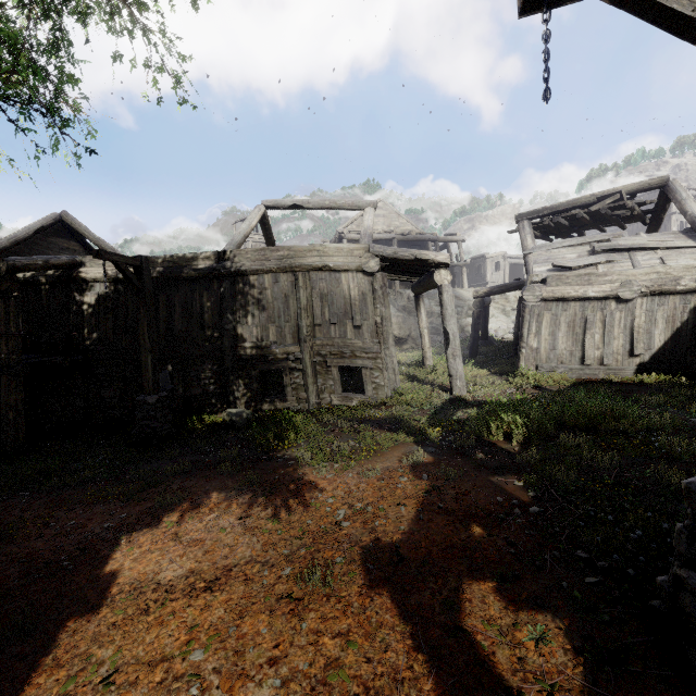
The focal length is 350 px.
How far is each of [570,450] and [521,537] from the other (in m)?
2.84

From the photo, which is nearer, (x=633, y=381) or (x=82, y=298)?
(x=633, y=381)

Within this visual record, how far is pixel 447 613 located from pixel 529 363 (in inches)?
393

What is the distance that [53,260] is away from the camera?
33.0ft

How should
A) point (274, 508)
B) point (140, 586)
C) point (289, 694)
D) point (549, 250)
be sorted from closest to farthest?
1. point (289, 694)
2. point (140, 586)
3. point (274, 508)
4. point (549, 250)

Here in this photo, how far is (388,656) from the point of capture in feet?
8.88

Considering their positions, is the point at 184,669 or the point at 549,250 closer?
the point at 184,669

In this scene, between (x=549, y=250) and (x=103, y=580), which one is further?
(x=549, y=250)

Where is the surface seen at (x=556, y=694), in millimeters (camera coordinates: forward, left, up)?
(2291, -1371, -2280)

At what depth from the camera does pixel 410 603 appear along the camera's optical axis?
3.16 m

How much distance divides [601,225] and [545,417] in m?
13.1

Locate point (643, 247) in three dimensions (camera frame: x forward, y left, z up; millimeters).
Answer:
(10680, -9061, 3087)

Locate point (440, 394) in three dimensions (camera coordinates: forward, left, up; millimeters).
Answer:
(10383, -2774, -1379)

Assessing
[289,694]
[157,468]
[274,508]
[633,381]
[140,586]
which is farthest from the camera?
[633,381]

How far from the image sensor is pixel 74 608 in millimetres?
3562

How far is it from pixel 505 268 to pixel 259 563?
121ft

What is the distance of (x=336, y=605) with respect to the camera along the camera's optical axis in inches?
128

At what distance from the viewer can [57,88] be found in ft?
11.9

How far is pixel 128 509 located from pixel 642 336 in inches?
523

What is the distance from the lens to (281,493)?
18.3ft

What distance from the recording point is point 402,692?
7.98 feet

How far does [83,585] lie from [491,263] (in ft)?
122

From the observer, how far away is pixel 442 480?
5.45 meters
